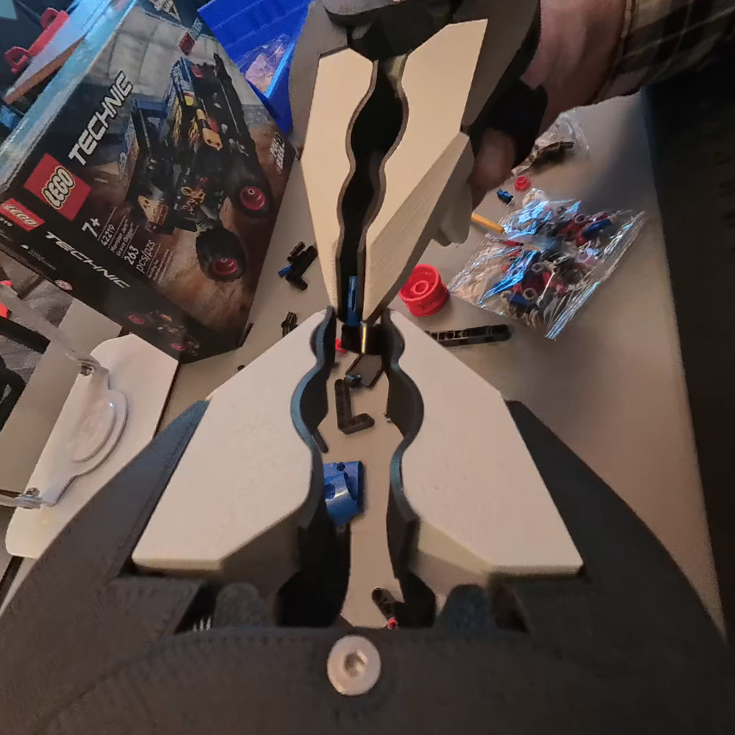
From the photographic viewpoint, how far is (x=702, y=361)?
206mm

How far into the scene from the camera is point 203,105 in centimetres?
37.2

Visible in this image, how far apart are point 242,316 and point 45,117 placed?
189 mm

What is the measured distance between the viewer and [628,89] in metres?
0.24

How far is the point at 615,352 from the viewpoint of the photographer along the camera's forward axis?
23.8 centimetres

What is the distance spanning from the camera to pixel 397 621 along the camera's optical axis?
8.65 inches

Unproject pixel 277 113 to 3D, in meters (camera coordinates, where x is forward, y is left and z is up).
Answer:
(0.484, 0.102, 0.286)

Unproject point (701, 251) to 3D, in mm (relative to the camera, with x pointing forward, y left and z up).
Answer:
(223, -167, 59)

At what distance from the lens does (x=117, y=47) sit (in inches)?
12.03

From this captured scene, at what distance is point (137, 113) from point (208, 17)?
1.370 feet

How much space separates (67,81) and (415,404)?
36.9cm

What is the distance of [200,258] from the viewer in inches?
13.99

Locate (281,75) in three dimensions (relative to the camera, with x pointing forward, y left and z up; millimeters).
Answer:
(498, 100, 339)

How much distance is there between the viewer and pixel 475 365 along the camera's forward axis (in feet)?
0.89

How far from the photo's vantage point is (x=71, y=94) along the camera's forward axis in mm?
275

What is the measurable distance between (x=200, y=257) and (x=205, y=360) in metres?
0.10
